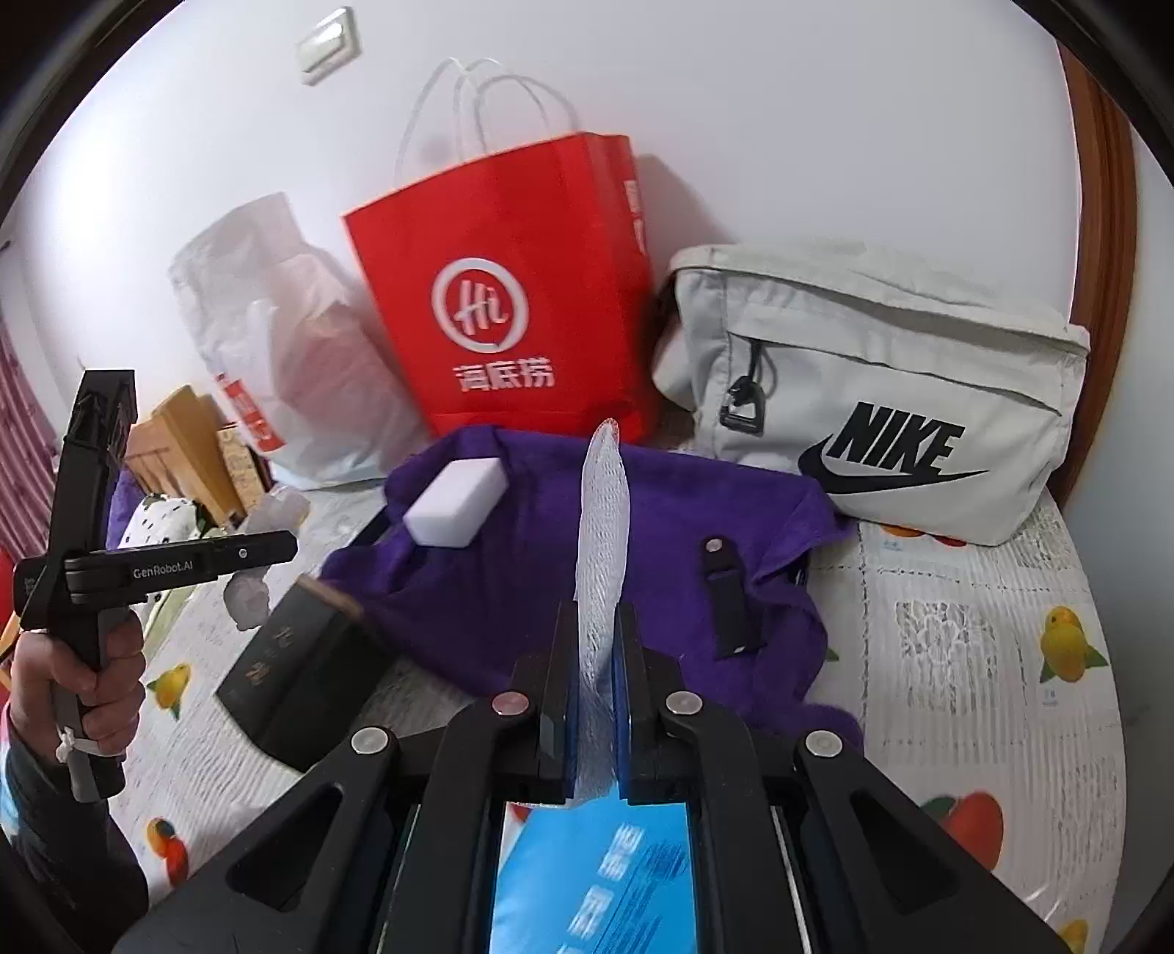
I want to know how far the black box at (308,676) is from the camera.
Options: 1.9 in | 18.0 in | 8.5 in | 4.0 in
8.5 in
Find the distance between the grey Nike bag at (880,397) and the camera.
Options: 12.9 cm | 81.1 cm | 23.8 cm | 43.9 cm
23.8 cm
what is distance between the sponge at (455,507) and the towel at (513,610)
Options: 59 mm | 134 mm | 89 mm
89 mm
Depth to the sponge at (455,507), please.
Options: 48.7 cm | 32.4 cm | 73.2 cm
32.4 cm
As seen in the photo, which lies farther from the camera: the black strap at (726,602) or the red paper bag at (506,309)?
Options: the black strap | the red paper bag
the red paper bag
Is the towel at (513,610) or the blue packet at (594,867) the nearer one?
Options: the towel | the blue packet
the blue packet
